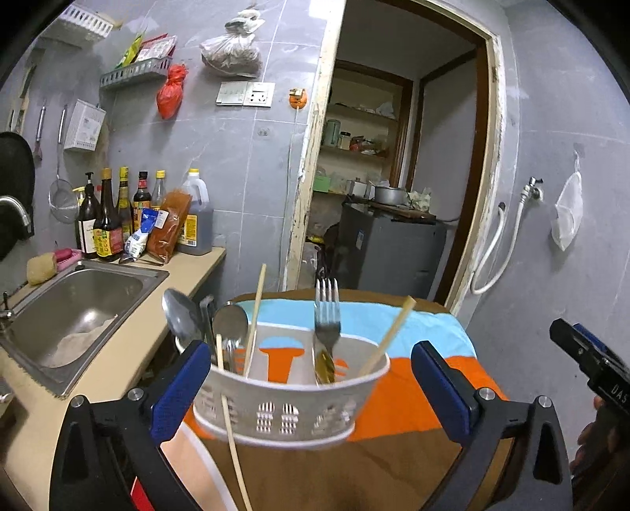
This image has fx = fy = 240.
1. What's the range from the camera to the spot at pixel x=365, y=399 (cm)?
Approximately 19.9 cm.
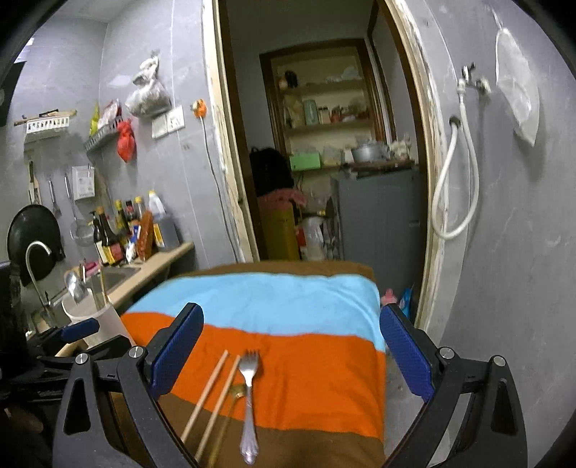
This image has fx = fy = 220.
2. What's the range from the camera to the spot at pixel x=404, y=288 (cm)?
Approximately 116.4 cm.
